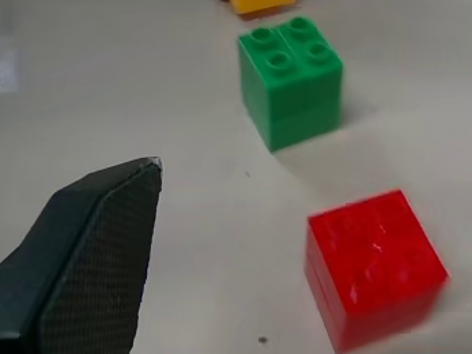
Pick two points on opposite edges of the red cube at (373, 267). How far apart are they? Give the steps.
Real span ≈ 3.9 cm
Edge pixels: (348, 204), (398, 330)
Span in the image = √((398 − 348)² + (330 − 204)²) = 136 px
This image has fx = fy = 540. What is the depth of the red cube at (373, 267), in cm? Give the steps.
Depth = focal length × real span ÷ span in the image = 540 × 3.9 ÷ 136 = 15.5 cm
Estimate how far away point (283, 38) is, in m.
0.196
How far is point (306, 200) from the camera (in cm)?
19.7
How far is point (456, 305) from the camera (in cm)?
16.7
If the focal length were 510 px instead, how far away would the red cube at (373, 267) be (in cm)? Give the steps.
Depth = focal length × real span ÷ span in the image = 510 × 3.9 ÷ 136 = 14.6 cm
